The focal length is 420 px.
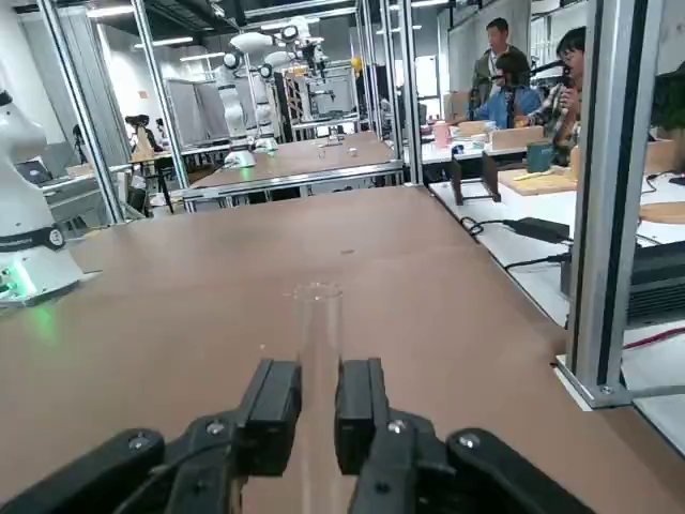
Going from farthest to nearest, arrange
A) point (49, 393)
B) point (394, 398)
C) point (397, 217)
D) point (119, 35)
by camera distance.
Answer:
1. point (119, 35)
2. point (397, 217)
3. point (49, 393)
4. point (394, 398)

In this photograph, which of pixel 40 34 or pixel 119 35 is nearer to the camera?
pixel 40 34

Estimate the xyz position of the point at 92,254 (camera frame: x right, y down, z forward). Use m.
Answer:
(-0.768, -0.021, 1.246)

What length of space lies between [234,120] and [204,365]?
2.469 meters

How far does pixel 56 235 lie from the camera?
94.7 centimetres

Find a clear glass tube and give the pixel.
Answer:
(318, 343)

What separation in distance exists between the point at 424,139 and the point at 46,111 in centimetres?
447.2

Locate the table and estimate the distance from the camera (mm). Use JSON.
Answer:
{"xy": [428, 232], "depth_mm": 1007}

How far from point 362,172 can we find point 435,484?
2.173 meters

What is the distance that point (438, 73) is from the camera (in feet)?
19.059

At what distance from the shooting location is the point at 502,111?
2855 mm

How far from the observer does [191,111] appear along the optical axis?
5633 millimetres

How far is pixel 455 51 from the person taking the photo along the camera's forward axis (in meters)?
5.823

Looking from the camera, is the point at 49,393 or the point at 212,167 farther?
the point at 212,167

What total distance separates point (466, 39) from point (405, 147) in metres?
4.147

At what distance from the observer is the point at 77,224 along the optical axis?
4573 mm

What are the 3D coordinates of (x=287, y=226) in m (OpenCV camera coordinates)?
(-0.176, -0.105, 1.249)

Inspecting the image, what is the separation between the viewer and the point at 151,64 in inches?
83.81

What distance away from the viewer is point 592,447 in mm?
377
